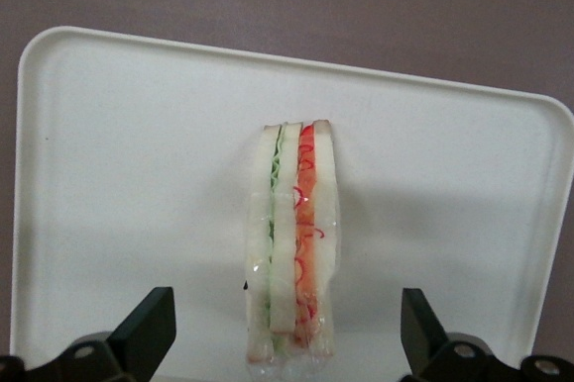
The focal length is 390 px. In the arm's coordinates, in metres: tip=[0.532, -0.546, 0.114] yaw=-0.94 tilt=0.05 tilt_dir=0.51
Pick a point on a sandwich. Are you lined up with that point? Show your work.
Sandwich: at (290, 250)
Going straight down, the gripper lands at: (296, 259)
Gap right in the picture ≈ -0.003 m
Gap up in the picture ≈ 0.005 m
Picture right, in the arm's axes = (cos(yaw), sin(yaw)) = (cos(-0.94), sin(-0.94)) = (0.590, -0.808)
Picture up, in the arm's axes = (-sin(yaw), cos(yaw)) = (0.808, 0.590)
Move = gap right × picture right + gap up × picture up = -0.003 × (0.590, -0.808) + 0.005 × (0.808, 0.590) = (0.002, 0.005) m
New position = tip + move = (0.532, -0.546) + (0.002, 0.005) = (0.534, -0.541) m
Distance to move = √(0.002² + 0.005²) = 0.005 m
Lined up (within 0.02 m)? 0.005 < 0.02, so yes
